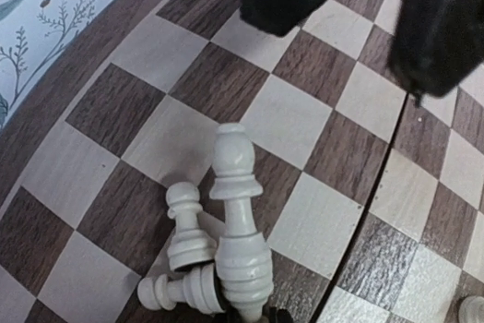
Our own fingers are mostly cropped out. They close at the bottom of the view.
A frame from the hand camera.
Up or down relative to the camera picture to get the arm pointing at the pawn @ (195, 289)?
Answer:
Up in the wrist-cam view.
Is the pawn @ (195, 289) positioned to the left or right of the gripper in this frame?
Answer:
Left, no doubt.
